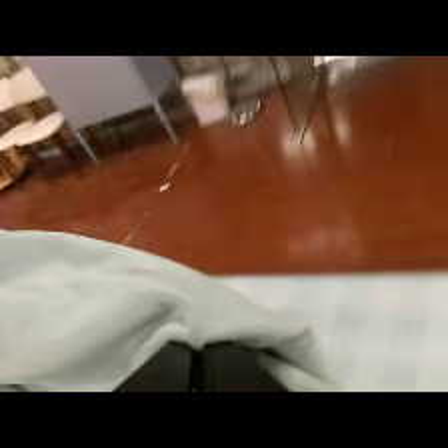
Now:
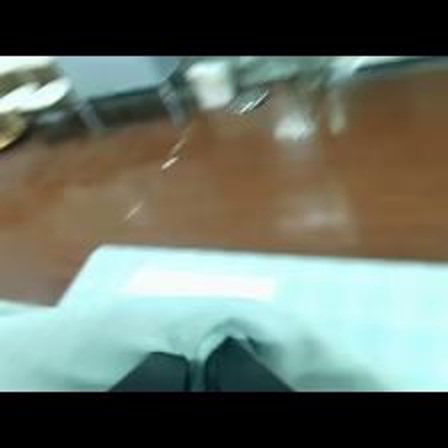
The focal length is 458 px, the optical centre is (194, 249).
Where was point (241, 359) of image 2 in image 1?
on the gripper
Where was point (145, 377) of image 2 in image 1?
on the gripper
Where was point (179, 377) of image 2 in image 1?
on the gripper
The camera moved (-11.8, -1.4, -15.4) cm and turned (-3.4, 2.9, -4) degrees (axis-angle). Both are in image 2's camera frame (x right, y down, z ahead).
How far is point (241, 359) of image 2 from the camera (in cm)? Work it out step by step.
Match in image 1: it moves with the camera, so can't triangulate
Depth ≈ 15.6 cm
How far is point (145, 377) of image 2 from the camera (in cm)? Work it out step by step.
Match in image 1: it moves with the camera, so can't triangulate
Depth ≈ 13.9 cm
